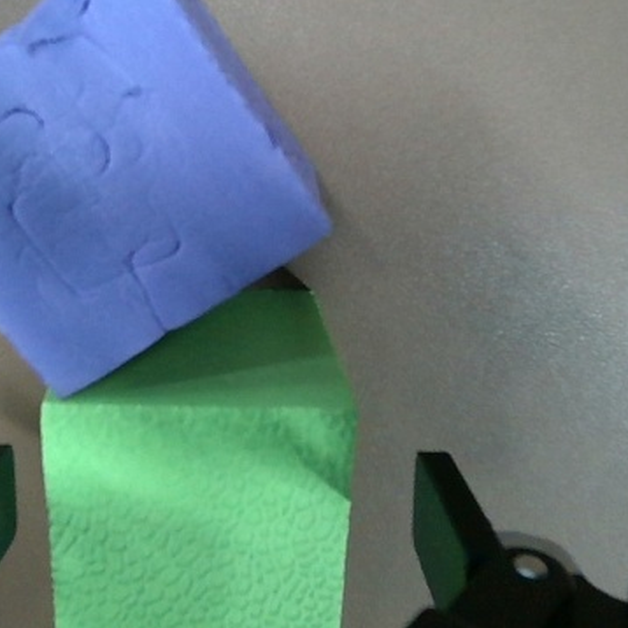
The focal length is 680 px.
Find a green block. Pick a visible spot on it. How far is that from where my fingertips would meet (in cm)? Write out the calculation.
Where the fingertips would meet: pixel (215, 485), depth ≈ 16.4 cm
Green block: pixel (202, 511), depth ≈ 13.6 cm
Ahead = object depth - fingertip depth = 13.6 - 16.4 = -2.8 cm
Right of the fingertips ≈ -0.1 cm
Down from the fingertips ≈ -0.6 cm
Total distance = √(ahead² + right² + down²) = √((-2.8)² + (-0.1)² + (-0.6)²) = 2.9 cm
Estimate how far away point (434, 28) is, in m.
0.167
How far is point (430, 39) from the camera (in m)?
0.168
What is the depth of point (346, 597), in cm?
21.6
